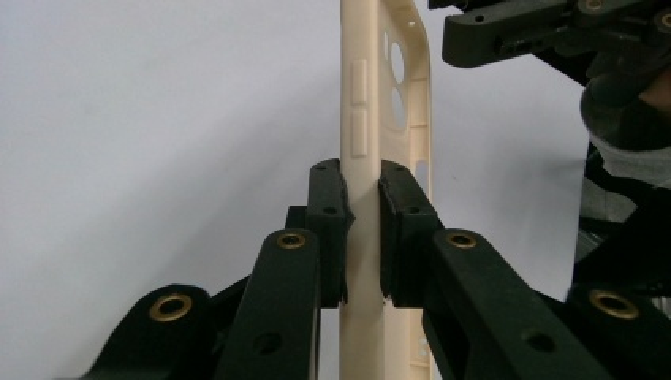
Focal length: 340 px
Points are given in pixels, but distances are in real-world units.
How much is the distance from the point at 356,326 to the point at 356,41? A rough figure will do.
Best guess: 9 cm.

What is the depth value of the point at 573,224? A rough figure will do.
I'd estimate 31 cm.

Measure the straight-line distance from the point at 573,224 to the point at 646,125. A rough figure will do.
~13 cm

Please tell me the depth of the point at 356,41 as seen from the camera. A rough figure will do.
11 cm or so.

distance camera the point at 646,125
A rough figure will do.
About 20 cm from the camera.

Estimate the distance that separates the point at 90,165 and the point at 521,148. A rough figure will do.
They're about 36 cm apart.

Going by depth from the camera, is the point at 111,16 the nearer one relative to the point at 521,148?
Yes

